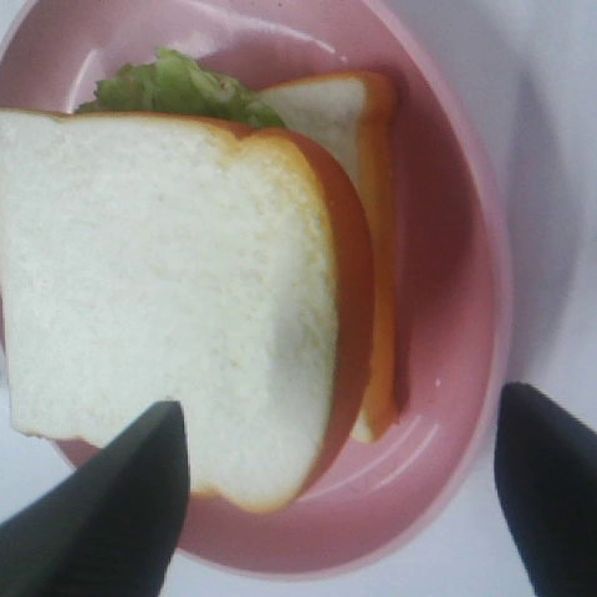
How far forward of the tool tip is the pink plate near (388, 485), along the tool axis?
Approximately 0.063 m.
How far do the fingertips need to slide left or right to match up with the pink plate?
Right by 0.020 m.
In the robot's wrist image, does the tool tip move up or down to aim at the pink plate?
Down.
